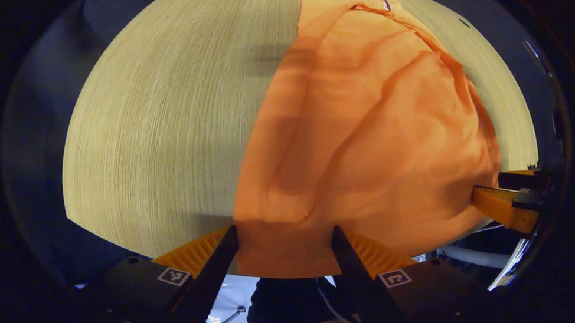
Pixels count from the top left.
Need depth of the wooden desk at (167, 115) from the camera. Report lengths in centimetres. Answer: 16.4 centimetres.
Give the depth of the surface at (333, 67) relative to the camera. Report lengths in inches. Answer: 6.3 inches.
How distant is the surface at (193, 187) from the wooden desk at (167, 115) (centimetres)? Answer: 9.2 centimetres.
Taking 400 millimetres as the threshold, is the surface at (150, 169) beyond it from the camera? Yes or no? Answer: No.
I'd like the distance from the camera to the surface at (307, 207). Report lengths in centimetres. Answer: 14.4 centimetres.
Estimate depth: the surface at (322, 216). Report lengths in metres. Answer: 0.143 metres.
